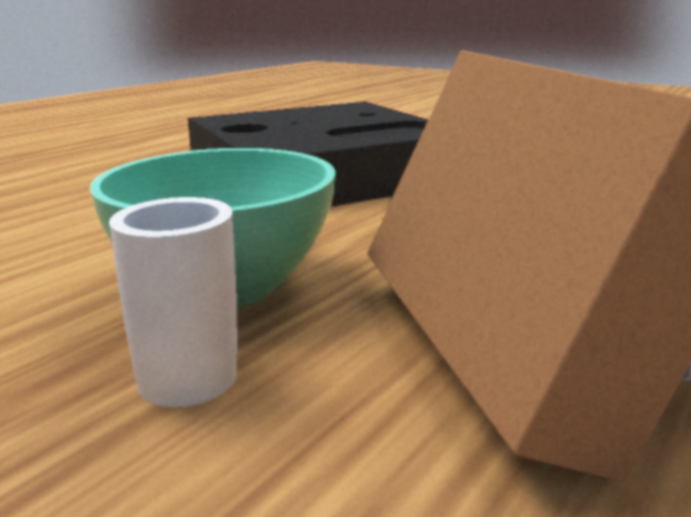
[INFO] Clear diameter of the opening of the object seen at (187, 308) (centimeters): 3
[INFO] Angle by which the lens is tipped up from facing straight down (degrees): 68
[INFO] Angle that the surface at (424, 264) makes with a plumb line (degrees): 25
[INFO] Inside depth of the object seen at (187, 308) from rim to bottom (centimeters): 5
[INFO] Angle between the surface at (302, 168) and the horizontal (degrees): 84
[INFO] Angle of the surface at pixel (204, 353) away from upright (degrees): 3
